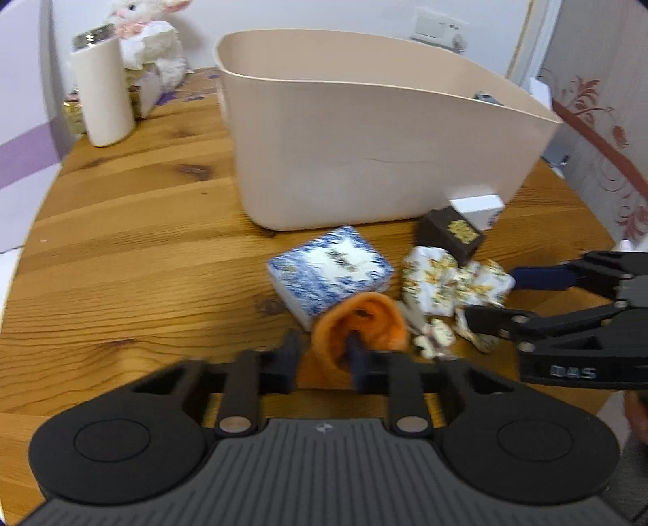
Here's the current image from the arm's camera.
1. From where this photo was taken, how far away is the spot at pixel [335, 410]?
About 14.4 cm.
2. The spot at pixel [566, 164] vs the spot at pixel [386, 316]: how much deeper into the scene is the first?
About 49.2 cm.
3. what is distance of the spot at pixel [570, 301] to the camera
About 21.0 cm.
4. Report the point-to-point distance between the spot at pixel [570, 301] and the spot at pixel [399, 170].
About 20.4 cm.
